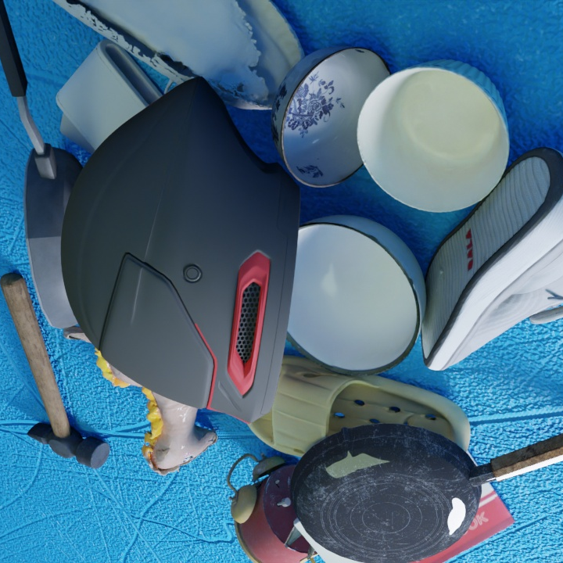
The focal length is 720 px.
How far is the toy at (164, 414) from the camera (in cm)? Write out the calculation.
Edge pixels: (75, 326), (172, 472)
Physical span parallel to the image plane: about 20.4 cm
Span in pixels = sqrt((172 - 75)^2 + (472 - 326)^2) = 175 px
Depth = focal length * physical span / span in pixels = 720 * 20.4 / 175 = 83.9 cm
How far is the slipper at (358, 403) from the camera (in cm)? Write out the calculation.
Edge pixels: (273, 403), (468, 448)
Physical span parallel to the image plane: about 21.1 cm
Span in pixels = sqrt((468 - 273)^2 + (448 - 403)^2) = 200 px
Depth = focal length * physical span / span in pixels = 720 * 21.1 / 200 = 76.0 cm
